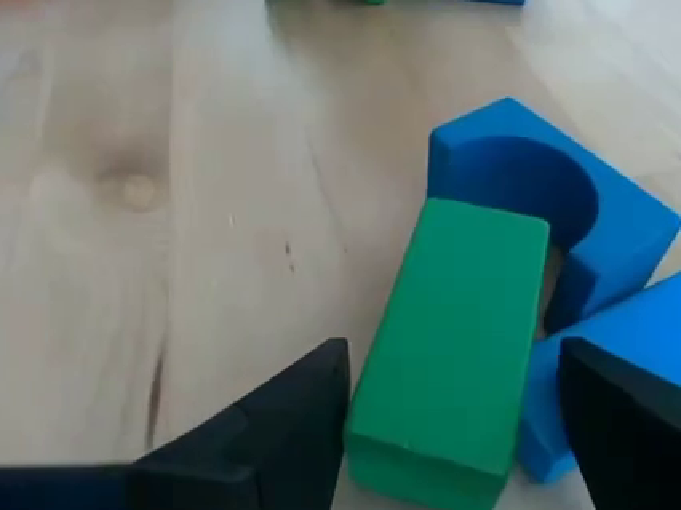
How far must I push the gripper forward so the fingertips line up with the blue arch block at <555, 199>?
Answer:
About 38 mm.
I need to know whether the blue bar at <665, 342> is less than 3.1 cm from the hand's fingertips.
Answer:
No.
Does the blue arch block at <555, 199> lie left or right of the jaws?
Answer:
Right.
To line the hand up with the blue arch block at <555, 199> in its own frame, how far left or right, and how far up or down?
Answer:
Right by 29 mm, up by 29 mm.
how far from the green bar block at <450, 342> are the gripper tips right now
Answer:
About 16 mm.
